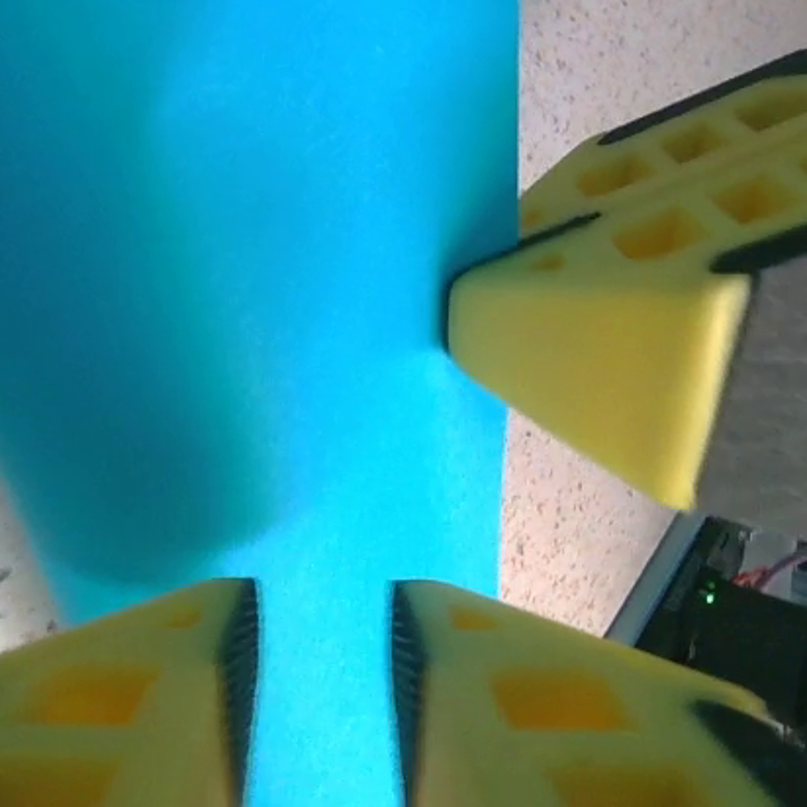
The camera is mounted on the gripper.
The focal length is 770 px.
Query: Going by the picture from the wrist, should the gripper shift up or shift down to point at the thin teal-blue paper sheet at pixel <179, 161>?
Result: up
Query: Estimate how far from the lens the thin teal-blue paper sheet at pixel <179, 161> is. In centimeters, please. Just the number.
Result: 8.3
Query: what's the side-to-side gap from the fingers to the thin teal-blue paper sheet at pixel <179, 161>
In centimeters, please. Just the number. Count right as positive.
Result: -1.6
